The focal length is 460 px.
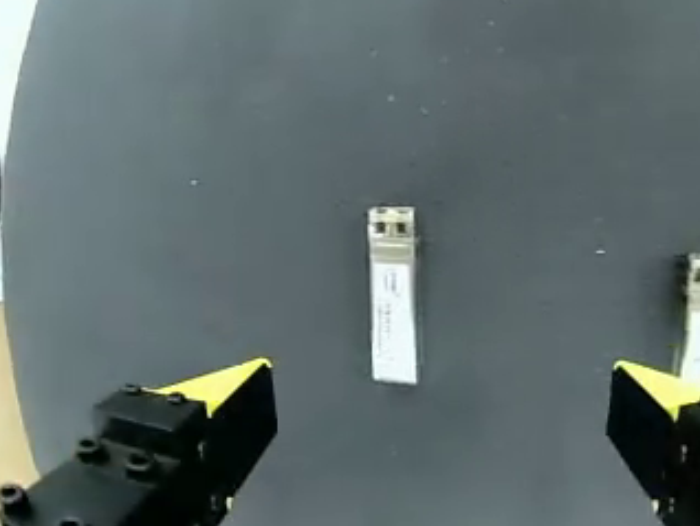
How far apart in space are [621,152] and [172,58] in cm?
18.3

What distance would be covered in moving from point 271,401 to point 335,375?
4.5 centimetres

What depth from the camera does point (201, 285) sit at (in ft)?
0.578

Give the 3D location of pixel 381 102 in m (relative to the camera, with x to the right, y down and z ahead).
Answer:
(0.010, -0.053, 0.147)

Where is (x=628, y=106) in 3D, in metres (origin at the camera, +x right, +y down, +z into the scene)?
(0.086, -0.047, 0.119)

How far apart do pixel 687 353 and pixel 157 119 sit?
21.8 cm

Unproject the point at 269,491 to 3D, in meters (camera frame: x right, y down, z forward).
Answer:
(-0.036, 0.093, 0.171)

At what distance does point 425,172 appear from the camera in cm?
14.3

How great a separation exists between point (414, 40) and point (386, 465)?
147 mm

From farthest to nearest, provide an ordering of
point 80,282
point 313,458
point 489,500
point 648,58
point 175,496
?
point 80,282, point 313,458, point 489,500, point 648,58, point 175,496

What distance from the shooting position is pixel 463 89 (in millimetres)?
138

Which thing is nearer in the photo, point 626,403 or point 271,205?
point 626,403

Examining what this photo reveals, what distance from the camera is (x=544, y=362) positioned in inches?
5.21

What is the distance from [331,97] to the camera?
6.06 inches

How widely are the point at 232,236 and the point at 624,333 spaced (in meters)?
0.139

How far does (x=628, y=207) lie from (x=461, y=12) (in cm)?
8.6

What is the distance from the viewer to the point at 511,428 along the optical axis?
137mm

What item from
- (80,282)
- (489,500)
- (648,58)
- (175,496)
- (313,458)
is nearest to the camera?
(175,496)

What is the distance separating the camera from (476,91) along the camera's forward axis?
136mm

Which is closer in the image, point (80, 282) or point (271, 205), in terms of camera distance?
point (271, 205)

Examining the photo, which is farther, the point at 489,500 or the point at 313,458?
the point at 313,458

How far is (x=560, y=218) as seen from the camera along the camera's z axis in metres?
0.129

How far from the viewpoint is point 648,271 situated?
120mm
